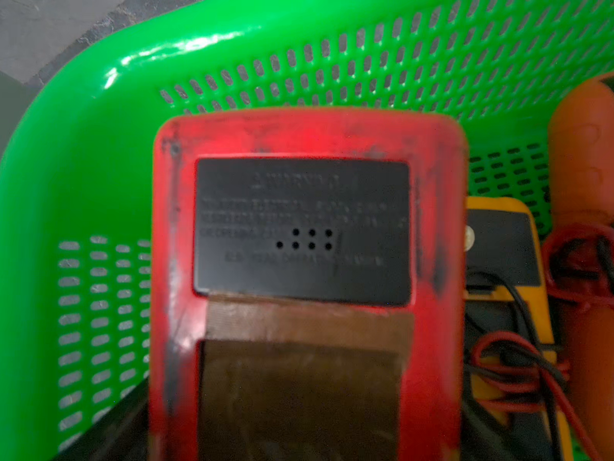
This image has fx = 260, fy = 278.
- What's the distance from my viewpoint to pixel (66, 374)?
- Roughly 0.109 m.
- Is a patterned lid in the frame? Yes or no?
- No.
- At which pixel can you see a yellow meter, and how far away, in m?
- (501, 235), 0.128 m
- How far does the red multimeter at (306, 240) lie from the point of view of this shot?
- Roughly 0.056 m.
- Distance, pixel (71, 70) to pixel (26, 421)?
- Roughly 0.127 m.
